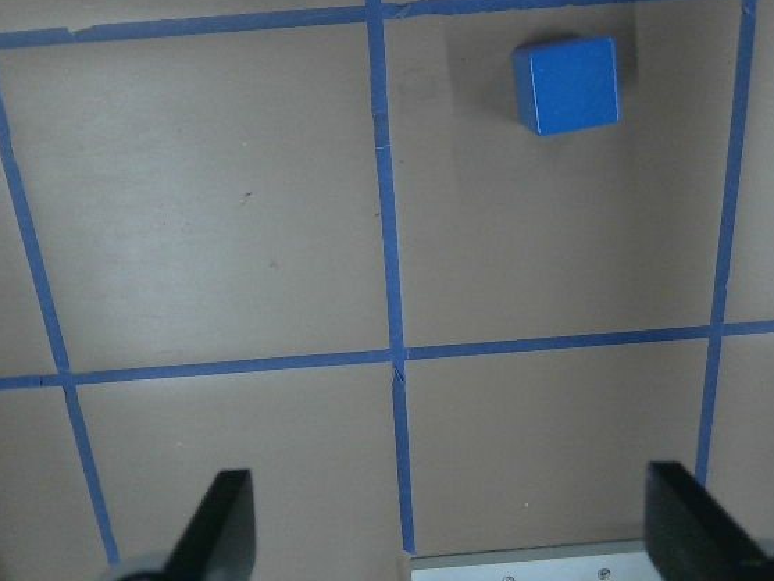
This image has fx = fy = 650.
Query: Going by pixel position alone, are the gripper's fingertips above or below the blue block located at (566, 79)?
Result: below
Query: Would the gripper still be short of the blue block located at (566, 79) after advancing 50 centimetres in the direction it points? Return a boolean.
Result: false
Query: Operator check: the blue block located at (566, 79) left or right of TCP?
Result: right
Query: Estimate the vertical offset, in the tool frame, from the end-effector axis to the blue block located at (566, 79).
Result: up 13.2 centimetres
